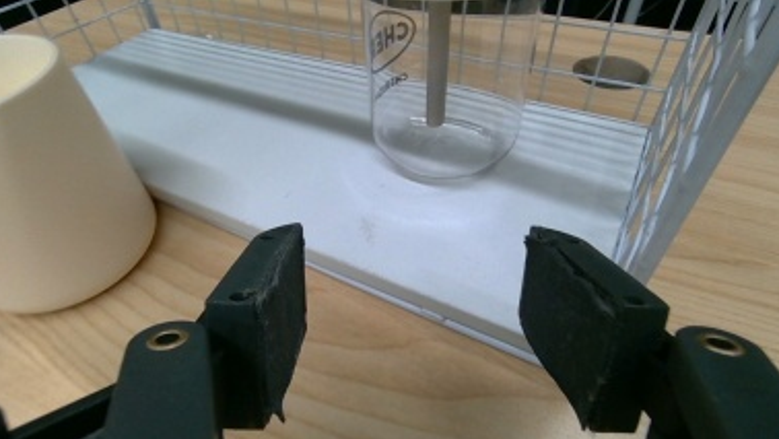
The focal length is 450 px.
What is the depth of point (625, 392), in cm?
7.5
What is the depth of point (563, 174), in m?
0.213
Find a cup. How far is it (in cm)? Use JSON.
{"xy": [50, 209], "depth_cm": 17.0}
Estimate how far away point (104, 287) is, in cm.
20.0
